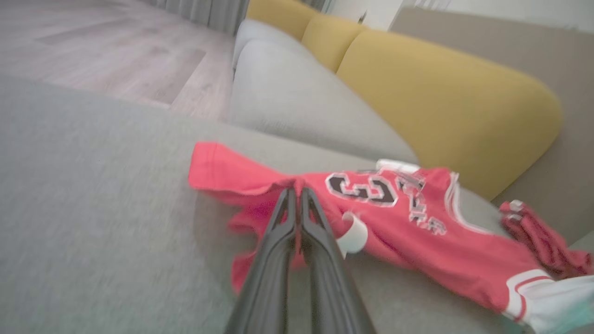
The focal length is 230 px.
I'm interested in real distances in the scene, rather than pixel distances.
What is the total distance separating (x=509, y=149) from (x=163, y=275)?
85.7cm

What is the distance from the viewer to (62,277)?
115 mm

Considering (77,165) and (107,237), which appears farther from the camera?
(77,165)

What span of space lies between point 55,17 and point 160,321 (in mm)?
2161

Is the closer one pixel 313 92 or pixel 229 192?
pixel 229 192

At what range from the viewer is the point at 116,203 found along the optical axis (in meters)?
0.160

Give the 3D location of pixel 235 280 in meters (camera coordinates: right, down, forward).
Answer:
(-0.039, 0.066, 0.144)

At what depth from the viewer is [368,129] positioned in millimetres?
655

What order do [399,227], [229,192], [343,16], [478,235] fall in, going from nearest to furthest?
[229,192], [399,227], [478,235], [343,16]

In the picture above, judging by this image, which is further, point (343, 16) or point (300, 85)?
point (343, 16)

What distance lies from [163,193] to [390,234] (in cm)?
19.6

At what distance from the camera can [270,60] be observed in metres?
0.883

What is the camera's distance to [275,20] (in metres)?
2.281

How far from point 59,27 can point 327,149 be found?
70.65 inches

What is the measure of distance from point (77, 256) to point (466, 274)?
0.296m

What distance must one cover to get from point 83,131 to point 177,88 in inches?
45.58

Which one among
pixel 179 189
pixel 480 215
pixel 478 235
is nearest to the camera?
pixel 179 189

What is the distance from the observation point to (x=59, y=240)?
0.128 m

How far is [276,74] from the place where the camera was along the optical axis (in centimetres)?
74.0

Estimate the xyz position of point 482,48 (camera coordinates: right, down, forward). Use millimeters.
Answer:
(821, -570, 963)

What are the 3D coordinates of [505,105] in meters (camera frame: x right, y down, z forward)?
(0.555, -0.192, 0.584)

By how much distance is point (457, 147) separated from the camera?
668 mm

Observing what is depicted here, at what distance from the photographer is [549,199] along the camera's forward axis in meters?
0.684
